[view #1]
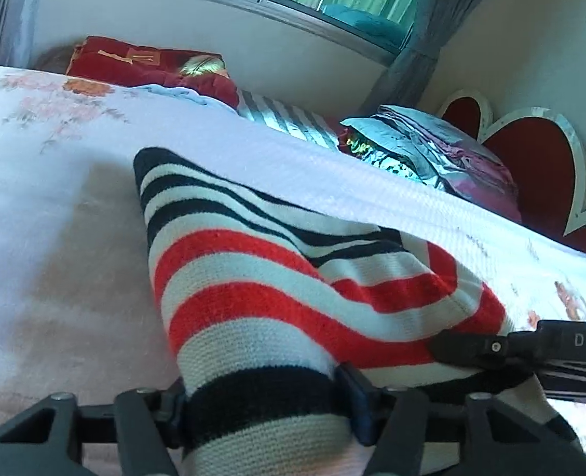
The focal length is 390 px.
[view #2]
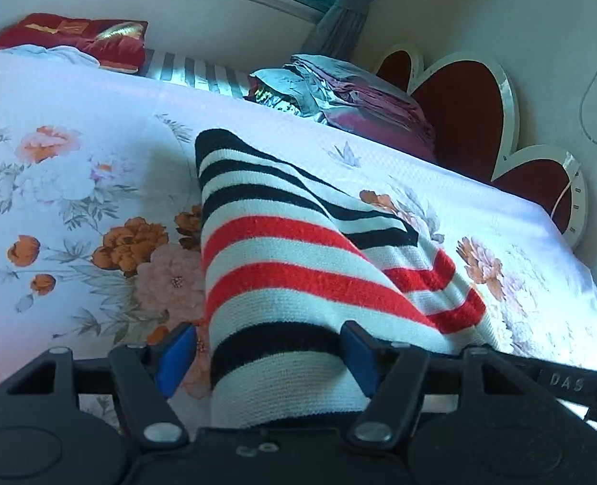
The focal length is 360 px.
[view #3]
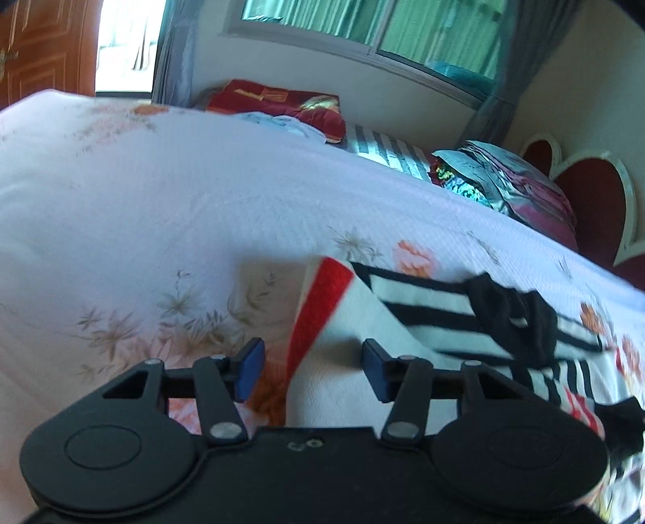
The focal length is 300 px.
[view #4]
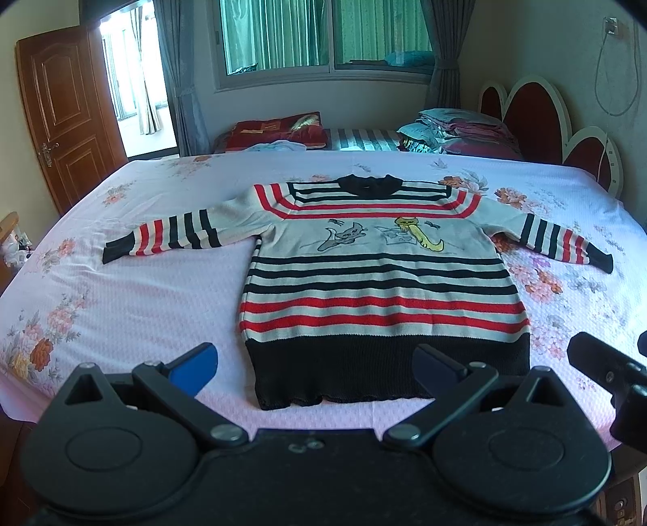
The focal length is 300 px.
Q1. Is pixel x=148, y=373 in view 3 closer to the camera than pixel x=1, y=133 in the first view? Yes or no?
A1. yes

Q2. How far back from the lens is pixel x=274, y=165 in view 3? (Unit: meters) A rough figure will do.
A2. 0.3

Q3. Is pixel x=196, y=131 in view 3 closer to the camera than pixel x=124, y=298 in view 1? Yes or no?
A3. no

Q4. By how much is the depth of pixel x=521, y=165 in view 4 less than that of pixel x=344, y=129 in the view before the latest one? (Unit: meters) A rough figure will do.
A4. 0.5

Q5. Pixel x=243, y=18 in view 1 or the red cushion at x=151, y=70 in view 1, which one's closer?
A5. red cushion at x=151, y=70 in view 1

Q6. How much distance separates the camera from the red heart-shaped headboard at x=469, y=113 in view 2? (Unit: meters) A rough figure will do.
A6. 1.3

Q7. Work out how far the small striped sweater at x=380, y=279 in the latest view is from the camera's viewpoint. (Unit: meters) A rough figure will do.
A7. 0.5

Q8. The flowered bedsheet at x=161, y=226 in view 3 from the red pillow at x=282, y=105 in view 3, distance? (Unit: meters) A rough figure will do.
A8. 1.2

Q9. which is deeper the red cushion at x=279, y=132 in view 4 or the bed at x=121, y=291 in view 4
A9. red cushion

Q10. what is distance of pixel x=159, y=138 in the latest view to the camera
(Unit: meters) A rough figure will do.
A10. 3.2

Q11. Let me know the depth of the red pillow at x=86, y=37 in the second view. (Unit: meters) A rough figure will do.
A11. 1.0

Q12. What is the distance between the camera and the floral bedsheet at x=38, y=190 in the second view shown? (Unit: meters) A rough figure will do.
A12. 0.2

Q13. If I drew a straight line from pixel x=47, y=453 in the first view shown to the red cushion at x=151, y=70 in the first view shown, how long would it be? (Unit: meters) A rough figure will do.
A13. 1.4

